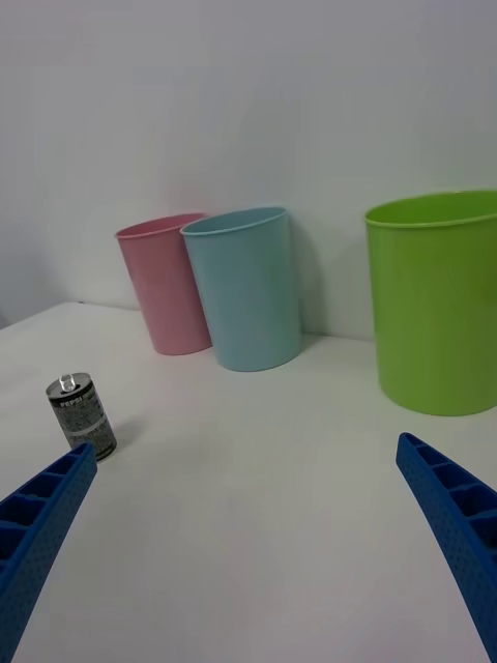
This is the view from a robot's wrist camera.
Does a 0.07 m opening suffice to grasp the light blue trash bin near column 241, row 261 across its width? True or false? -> False
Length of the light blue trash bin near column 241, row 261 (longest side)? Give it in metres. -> 0.262
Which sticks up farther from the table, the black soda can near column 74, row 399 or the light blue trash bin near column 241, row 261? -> light blue trash bin
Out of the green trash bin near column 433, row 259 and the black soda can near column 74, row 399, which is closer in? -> green trash bin
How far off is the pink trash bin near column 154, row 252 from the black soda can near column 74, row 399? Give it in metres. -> 0.282
